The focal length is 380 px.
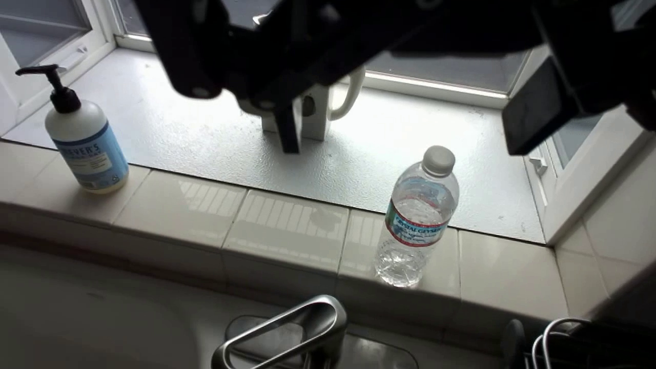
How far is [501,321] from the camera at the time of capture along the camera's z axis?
53.2cm

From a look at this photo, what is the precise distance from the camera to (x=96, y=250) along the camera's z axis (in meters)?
0.587

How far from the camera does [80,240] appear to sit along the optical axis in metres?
0.577

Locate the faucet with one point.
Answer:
(287, 338)

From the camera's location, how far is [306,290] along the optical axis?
1.839ft

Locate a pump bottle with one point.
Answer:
(89, 143)

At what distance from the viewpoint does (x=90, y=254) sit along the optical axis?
1.977ft

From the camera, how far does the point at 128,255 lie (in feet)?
1.913

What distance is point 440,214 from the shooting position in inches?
16.71

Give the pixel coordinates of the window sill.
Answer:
[328,174]
